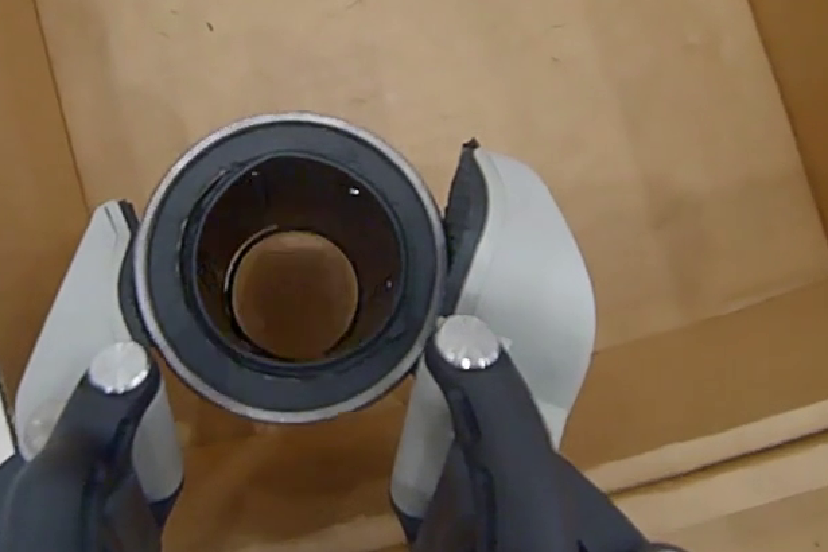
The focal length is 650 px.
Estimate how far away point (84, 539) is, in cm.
6.7
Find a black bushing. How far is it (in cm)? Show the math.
Position in the image: (170, 299)
Opposite edges: (133, 268), (446, 268)
Span in pixels = 446 - 133 = 313 px
Physical span ~ 5.2 cm
Depth = focal length * physical span / span in pixels = 650 * 5.2 / 313 = 10.8 cm
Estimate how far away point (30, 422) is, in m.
0.09
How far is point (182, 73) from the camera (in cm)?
18.9
